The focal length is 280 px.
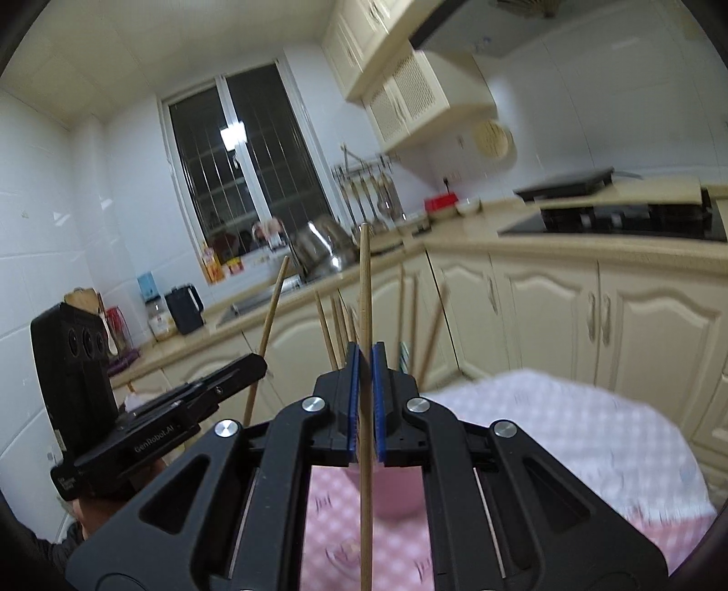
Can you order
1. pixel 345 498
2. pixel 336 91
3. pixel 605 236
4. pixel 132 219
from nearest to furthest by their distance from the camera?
pixel 345 498 → pixel 605 236 → pixel 132 219 → pixel 336 91

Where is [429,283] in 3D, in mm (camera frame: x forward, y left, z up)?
(1273, -291, -16)

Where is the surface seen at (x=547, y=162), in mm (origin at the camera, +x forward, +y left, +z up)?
(1007, -826, 535)

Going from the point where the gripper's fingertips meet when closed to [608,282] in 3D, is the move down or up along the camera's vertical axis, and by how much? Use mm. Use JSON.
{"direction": "up", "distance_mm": 29}

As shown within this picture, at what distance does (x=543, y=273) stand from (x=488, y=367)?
0.620 metres

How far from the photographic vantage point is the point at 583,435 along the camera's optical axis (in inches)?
8.29

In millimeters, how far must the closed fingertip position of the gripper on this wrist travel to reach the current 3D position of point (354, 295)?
1040

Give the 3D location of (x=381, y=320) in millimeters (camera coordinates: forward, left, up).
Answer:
(1219, -63, -177)

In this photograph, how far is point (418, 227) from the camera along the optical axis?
160.4 cm

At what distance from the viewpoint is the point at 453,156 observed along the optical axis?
1.574 m

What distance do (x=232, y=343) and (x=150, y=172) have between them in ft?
4.009

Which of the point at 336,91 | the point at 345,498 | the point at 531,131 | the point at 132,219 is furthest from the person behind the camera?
the point at 336,91

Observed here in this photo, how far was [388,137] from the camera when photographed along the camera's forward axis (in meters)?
1.575

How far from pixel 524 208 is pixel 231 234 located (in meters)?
1.624

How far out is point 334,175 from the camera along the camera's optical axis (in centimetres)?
165.0

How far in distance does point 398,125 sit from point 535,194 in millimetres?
994

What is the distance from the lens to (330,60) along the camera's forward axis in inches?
58.44

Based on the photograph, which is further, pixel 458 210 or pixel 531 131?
pixel 458 210

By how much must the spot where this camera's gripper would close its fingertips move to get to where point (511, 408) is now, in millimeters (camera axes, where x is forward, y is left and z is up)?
(185, -194, -136)

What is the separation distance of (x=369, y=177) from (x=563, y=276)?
1.373 metres

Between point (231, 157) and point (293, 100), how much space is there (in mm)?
561

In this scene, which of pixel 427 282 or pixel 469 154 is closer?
pixel 427 282

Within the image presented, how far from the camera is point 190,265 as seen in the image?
4.636 feet

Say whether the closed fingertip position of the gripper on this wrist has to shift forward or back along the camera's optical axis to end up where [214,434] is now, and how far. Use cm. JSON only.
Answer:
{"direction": "back", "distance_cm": 6.7}

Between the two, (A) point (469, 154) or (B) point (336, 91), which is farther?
(B) point (336, 91)

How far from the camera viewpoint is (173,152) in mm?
1364

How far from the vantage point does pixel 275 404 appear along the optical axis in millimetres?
1100
